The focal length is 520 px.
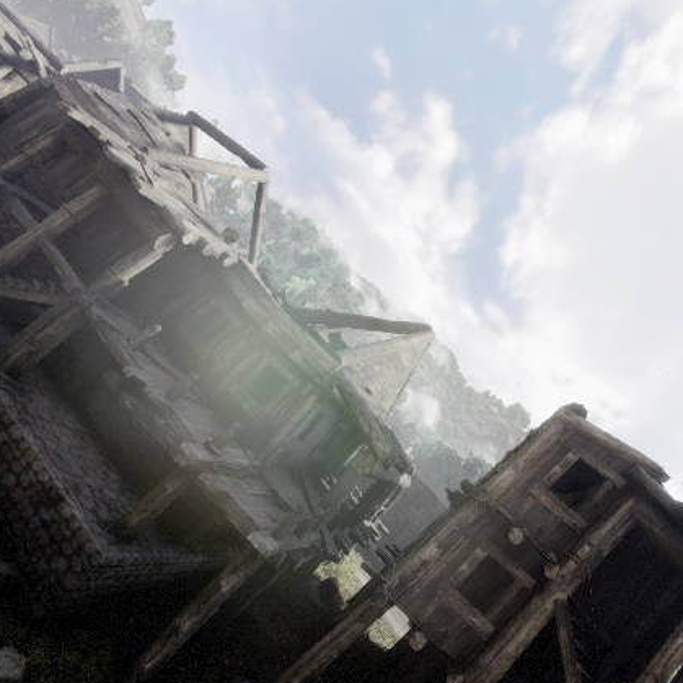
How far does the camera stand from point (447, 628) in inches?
393

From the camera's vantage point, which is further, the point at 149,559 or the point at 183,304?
the point at 183,304

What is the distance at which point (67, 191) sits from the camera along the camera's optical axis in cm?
1683

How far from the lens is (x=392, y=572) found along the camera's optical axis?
1225 cm

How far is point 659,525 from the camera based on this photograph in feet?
32.1

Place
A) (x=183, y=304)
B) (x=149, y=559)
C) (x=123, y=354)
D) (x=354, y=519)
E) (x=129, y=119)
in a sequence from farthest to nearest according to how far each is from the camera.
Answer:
(x=129, y=119) > (x=354, y=519) > (x=183, y=304) > (x=123, y=354) > (x=149, y=559)

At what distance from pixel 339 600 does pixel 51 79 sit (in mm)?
20247

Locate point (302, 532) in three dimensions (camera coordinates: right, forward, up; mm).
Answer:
(-768, 10939, -4001)

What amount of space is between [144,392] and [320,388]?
397cm

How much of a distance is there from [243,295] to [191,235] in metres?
2.29

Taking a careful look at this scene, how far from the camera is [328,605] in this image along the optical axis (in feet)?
56.3

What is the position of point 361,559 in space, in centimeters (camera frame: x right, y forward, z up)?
(116, 2788, -1183)

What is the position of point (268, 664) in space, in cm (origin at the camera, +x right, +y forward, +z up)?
(-170, 1254, -775)

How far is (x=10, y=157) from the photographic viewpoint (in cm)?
1754

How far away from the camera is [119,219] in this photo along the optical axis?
16026 mm

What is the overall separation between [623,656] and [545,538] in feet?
12.0

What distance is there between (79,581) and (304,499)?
6025 millimetres

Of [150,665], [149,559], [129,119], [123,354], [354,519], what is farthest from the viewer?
[129,119]

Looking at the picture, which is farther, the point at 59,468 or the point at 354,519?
the point at 354,519

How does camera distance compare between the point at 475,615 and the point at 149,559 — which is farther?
the point at 149,559

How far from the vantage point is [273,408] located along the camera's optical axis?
13183 mm

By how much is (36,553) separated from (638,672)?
12541 mm

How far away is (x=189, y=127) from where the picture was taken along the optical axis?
23.1m
